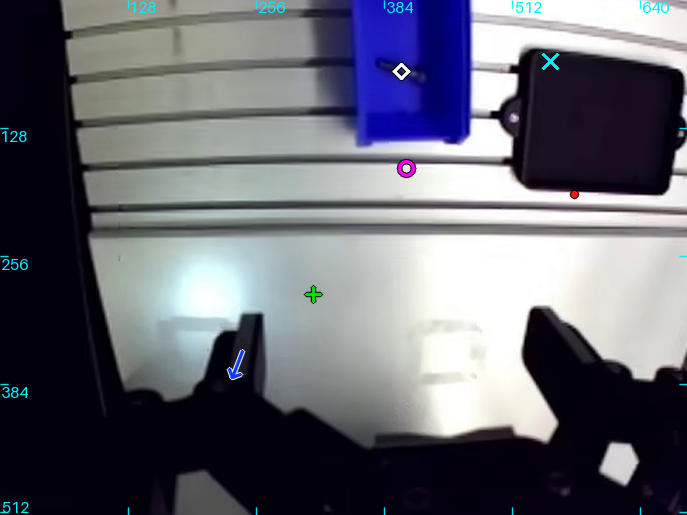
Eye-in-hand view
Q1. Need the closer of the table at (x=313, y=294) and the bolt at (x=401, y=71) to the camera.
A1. the bolt

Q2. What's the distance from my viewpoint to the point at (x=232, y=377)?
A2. 0.126 meters

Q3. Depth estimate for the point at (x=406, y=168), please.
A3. 0.559 meters

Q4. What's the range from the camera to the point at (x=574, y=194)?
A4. 0.576 meters

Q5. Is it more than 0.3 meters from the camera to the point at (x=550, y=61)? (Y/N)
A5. Y

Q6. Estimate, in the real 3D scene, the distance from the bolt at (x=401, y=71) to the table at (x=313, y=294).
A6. 0.262 meters

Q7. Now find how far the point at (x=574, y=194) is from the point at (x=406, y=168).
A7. 0.200 meters

